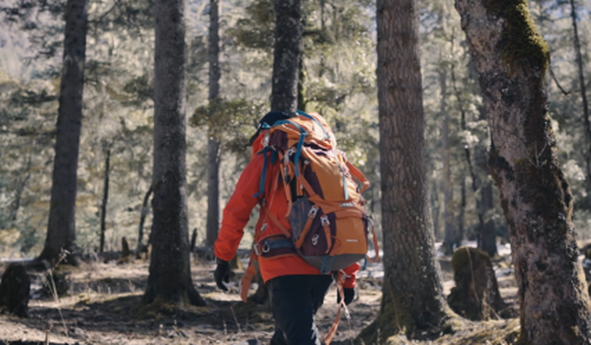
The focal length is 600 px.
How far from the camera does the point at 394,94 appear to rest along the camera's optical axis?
7.70m

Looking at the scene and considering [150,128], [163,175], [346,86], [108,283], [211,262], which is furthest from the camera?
[150,128]

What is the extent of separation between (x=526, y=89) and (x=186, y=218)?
674cm

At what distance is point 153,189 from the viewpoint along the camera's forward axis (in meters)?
9.67

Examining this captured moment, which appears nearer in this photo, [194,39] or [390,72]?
[390,72]

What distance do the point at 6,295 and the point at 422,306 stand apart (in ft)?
18.4

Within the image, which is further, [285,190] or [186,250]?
[186,250]

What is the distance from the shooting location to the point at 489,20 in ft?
14.4

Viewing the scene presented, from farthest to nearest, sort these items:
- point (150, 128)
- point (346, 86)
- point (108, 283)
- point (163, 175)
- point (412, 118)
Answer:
point (150, 128) → point (346, 86) → point (108, 283) → point (163, 175) → point (412, 118)

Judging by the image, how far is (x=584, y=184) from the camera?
3177cm

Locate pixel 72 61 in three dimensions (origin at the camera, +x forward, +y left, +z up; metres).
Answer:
(15.14, 5.66, 2.82)

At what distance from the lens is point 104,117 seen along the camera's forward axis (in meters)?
22.9

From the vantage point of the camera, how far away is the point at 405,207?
7.48 metres

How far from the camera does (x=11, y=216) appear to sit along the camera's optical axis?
28.8m

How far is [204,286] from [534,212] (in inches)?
430

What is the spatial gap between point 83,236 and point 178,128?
23392 mm

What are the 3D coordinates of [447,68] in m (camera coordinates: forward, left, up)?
(25.95, -6.44, 4.42)

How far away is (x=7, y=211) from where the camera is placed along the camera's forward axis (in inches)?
1182

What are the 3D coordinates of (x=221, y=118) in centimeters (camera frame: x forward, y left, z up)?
(1504, 186, 135)

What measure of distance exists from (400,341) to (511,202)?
10.4 ft

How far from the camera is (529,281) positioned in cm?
430

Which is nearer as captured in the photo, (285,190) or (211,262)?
(285,190)

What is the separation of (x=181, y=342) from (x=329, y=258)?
4.70 m
